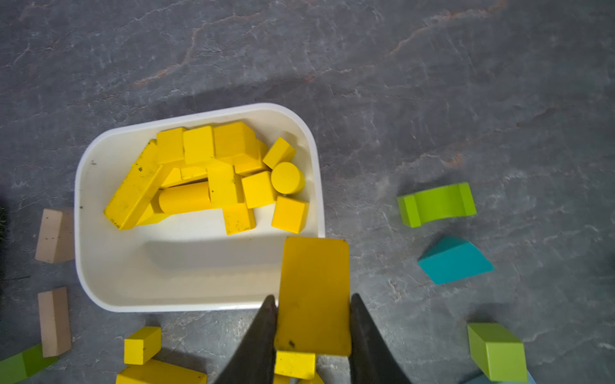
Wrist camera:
Question: What's the grasp width for the flat yellow block (millimetres)?
Answer: Maybe 29 millimeters.

